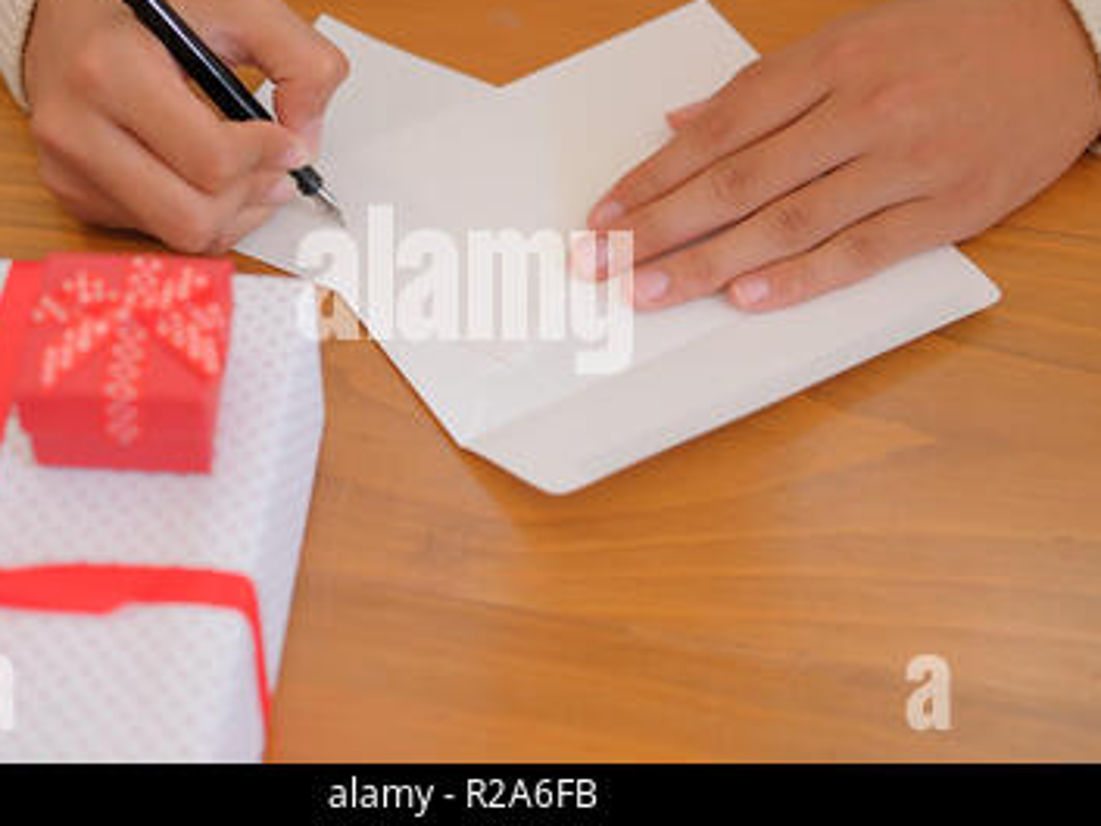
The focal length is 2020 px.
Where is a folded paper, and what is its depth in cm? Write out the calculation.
Pixel: (553, 188)
Edges: (329, 144), (859, 363)
Apparent size = sqrt((859 - 329)^2 + (363 - 144)^2) = 573 px
True size: about 18.0 cm
Depth = focal length * true size / apparent size = 2020 * 18.0 / 573 = 63.5 cm
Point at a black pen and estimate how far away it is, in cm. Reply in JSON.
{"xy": [148, 4], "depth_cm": 59.7}
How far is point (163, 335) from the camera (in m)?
0.527
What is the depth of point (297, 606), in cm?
55.5
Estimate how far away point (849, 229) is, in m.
0.626
